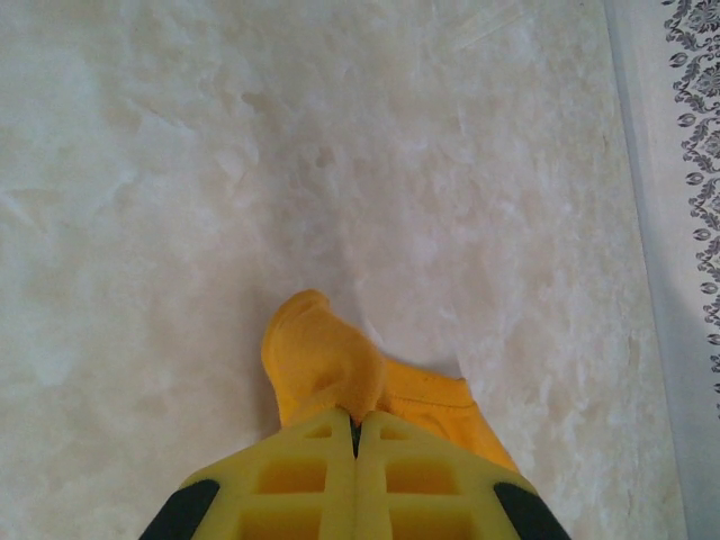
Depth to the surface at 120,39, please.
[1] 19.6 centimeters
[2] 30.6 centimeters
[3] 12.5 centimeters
1
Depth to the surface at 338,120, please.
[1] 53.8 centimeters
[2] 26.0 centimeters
2
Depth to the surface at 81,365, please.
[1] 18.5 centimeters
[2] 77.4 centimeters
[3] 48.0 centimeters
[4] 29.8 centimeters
1
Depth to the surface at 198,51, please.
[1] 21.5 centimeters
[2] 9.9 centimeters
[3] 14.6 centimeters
1
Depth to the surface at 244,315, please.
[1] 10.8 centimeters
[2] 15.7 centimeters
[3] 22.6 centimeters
3
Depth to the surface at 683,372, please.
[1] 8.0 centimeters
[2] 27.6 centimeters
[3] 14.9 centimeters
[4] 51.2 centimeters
4
